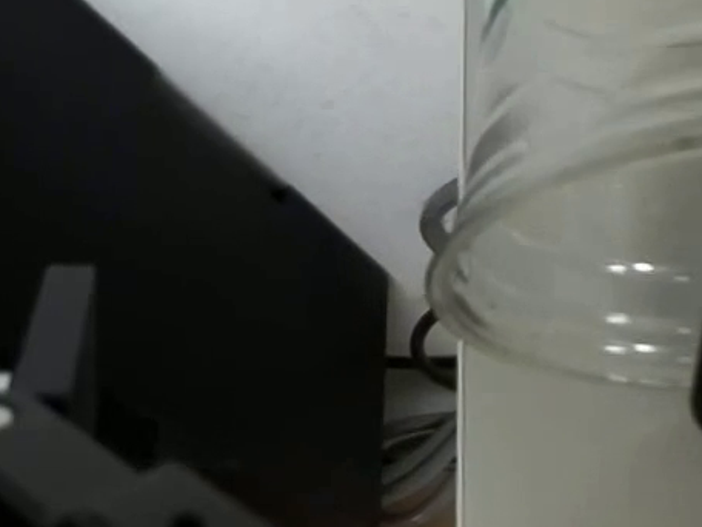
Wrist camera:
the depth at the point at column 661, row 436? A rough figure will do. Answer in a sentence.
The point at column 661, row 436 sits about 23 cm away.

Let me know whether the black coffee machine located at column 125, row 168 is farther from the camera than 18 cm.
yes

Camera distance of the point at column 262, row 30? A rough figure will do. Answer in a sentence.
It's roughly 40 cm from the lens.

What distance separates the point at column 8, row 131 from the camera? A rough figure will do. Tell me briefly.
Looks like 34 cm.

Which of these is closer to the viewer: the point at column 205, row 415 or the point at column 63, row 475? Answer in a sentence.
The nearer one is the point at column 63, row 475.

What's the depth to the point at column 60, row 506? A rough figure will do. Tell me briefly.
About 9 cm.

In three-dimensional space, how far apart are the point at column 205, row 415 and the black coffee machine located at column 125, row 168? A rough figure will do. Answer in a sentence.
I'd say 10 cm.

